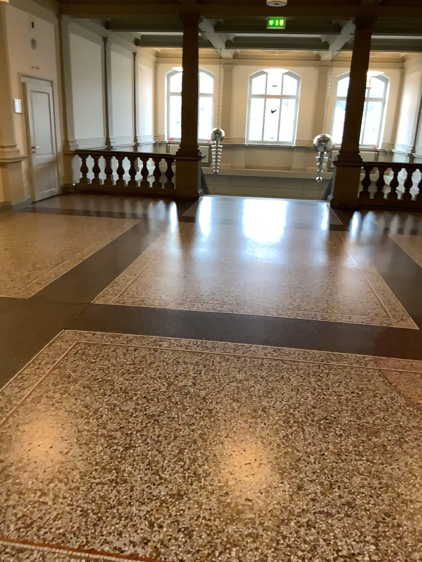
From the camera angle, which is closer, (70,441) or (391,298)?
(70,441)

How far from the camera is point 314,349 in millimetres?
3361

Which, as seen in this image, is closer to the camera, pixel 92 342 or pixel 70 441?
pixel 70 441

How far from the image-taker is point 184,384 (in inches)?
112

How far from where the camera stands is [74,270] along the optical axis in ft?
15.9

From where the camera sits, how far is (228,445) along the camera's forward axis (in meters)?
2.30

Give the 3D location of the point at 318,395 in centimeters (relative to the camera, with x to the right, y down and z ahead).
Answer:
(64, 71, 276)

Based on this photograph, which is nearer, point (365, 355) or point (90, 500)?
point (90, 500)

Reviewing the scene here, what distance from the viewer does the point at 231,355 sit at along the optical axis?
3.21 m

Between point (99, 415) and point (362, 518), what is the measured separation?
4.52 ft

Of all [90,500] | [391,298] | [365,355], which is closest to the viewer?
[90,500]

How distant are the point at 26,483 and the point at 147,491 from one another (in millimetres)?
529

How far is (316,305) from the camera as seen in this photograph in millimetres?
4137

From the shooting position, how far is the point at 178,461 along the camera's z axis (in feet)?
7.16

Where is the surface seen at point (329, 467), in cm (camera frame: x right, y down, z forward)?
(56, 90, 217)

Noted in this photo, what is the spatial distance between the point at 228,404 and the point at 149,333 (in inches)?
42.8

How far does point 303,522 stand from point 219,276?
3101mm

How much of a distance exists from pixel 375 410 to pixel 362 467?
507mm

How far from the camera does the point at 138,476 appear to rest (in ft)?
6.82

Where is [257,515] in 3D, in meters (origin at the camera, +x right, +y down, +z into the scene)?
(0.19, 0.97, 1.89)

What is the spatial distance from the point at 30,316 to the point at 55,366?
2.98 ft

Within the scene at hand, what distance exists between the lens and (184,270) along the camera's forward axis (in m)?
4.98

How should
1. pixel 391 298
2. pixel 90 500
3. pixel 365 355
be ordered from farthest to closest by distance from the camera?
pixel 391 298 > pixel 365 355 > pixel 90 500
